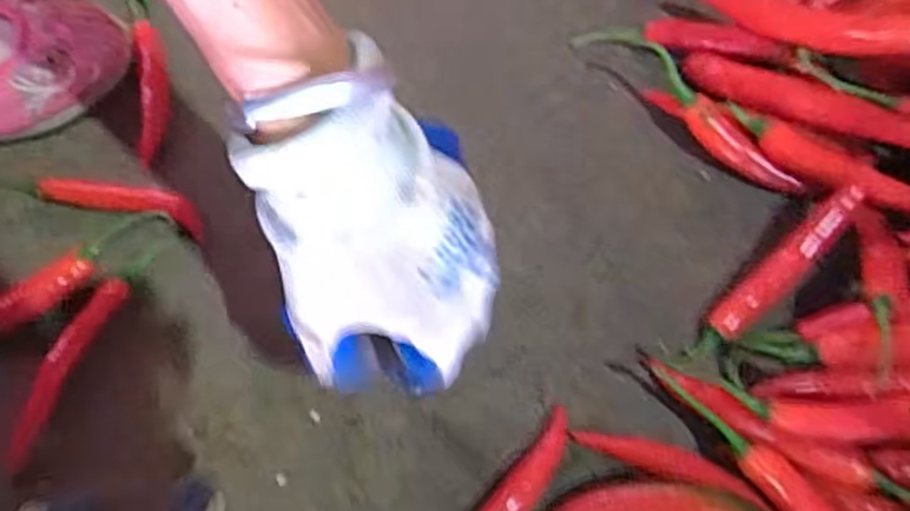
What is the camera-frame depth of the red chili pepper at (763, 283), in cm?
41.4
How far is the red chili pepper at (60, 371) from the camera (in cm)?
43.0
